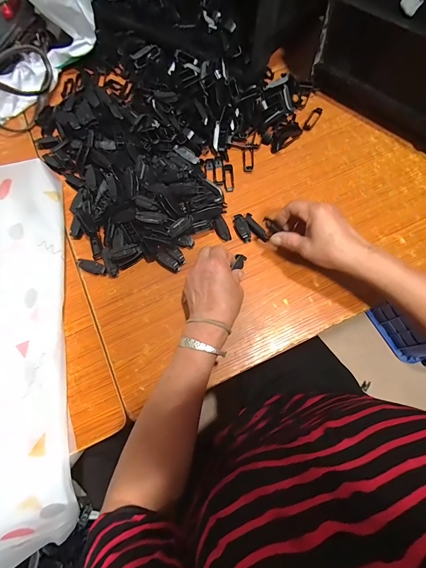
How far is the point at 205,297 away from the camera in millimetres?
362

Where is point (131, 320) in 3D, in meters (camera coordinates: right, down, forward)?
(-0.126, 0.057, 0.442)

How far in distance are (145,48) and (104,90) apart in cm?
11.8

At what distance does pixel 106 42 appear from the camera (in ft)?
1.947

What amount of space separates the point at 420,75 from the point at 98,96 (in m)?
0.544

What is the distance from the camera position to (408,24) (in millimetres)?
391

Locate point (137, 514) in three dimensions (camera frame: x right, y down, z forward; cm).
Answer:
(-6.9, 21.1, 26.2)

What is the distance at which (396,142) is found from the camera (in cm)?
51.3

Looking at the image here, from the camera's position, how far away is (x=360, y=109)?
544mm

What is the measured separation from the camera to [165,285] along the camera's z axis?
458 millimetres

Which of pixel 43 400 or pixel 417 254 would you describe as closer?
pixel 43 400

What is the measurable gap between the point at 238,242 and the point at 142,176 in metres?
0.191

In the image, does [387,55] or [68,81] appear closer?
[387,55]

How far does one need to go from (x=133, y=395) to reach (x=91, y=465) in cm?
18.3

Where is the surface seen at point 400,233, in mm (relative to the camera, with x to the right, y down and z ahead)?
(300, -81, 458)

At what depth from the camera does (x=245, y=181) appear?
50.9cm

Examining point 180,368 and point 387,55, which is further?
point 387,55

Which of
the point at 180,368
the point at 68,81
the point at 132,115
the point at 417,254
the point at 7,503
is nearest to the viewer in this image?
the point at 180,368

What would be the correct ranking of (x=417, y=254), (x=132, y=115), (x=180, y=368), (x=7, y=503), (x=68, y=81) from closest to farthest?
(x=180, y=368) < (x=7, y=503) < (x=417, y=254) < (x=132, y=115) < (x=68, y=81)

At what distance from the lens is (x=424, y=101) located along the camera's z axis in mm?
446

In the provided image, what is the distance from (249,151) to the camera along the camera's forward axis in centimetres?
52.6

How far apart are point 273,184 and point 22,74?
55.2 cm

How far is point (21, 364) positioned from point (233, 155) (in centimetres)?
48.9
